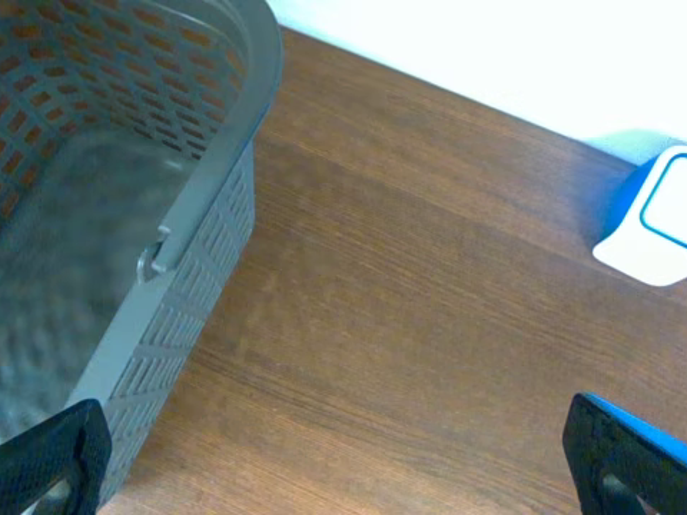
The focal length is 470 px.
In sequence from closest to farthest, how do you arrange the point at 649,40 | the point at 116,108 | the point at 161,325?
the point at 161,325
the point at 649,40
the point at 116,108

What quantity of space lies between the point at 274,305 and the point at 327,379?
0.322 ft

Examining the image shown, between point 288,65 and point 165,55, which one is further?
point 288,65

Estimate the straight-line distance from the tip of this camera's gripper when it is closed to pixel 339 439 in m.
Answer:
0.41

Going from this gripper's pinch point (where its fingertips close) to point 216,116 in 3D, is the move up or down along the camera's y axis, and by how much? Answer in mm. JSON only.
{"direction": "up", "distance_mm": 158}

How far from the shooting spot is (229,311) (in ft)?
1.65

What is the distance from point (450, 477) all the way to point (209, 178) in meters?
0.39

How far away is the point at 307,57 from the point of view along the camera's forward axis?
59.3 cm

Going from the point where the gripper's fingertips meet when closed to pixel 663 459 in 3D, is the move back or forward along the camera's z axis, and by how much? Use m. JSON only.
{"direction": "back", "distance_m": 0.028}

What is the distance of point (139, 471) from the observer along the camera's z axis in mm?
458

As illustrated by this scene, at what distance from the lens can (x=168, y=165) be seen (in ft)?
1.70

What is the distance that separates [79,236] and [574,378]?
55.3cm

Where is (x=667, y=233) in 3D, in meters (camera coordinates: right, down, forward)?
(0.333, -0.024, 0.476)

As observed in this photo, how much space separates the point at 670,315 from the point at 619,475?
556 millimetres

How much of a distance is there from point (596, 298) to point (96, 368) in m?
0.51

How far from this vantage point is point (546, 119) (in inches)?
22.48

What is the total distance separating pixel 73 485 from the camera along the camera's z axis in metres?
0.09

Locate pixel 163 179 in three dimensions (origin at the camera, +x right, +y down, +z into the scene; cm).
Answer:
(-20.0, -8.7, 51.4)

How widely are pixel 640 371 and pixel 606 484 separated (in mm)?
518

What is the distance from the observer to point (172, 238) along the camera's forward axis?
0.23 metres

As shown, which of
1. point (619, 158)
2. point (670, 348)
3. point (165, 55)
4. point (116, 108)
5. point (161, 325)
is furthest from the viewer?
point (619, 158)

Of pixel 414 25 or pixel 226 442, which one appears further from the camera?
pixel 414 25

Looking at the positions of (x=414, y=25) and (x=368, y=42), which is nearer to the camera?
(x=414, y=25)

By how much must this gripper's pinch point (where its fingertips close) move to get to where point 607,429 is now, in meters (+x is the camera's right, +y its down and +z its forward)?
(0.047, -0.005, -0.016)

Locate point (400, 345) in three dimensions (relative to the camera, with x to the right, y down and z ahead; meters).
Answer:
(0.061, 0.095, 0.503)

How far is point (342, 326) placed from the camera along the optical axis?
50.5cm

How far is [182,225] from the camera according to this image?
236 millimetres
